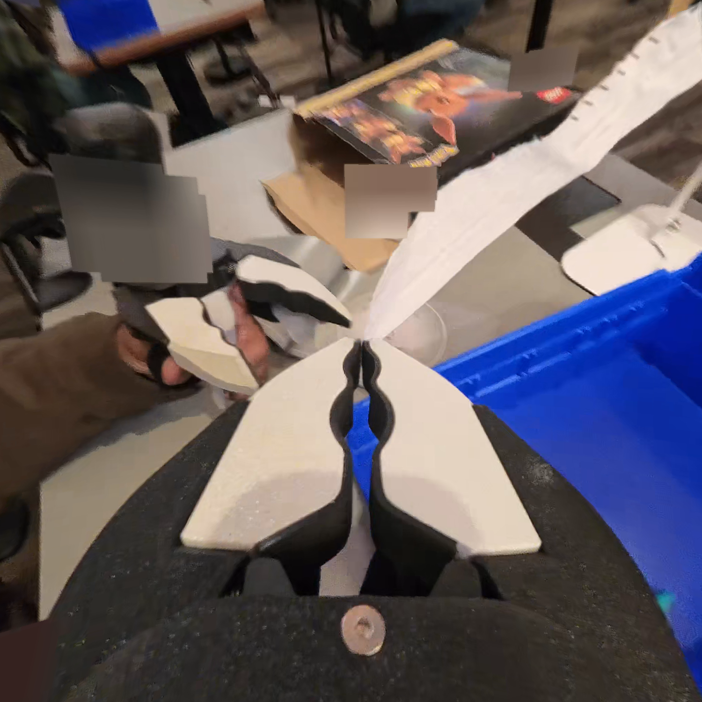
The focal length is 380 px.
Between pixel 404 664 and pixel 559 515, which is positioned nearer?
pixel 404 664

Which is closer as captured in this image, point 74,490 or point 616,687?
point 616,687

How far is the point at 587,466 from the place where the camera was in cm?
28.5

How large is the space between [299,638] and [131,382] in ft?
1.05

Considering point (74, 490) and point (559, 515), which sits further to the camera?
point (74, 490)

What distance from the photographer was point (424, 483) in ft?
0.24

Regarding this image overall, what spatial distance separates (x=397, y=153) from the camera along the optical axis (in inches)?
17.33

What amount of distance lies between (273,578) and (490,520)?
3.9 centimetres

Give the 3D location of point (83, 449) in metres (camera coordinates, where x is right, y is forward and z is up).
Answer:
(-0.256, 0.369, -0.096)

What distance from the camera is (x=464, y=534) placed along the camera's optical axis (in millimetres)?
64

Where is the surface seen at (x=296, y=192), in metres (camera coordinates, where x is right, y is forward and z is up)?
(-0.077, 0.561, 0.228)

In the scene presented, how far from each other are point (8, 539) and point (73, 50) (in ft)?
5.74

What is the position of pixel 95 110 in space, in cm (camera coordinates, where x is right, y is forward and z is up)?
(-12.9, 20.3, 12.1)

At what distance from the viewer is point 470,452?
0.08m

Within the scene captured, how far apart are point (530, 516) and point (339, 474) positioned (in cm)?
3.7

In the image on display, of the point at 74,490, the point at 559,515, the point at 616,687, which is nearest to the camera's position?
the point at 616,687

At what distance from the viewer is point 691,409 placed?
29.6 cm

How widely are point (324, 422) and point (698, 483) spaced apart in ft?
1.08

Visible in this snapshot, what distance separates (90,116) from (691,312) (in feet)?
1.34

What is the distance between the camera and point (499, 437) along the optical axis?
3.35 inches

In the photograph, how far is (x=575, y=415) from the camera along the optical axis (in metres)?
0.31

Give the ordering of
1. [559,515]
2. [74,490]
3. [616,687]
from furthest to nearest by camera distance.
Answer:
[74,490]
[559,515]
[616,687]

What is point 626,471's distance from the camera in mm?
279
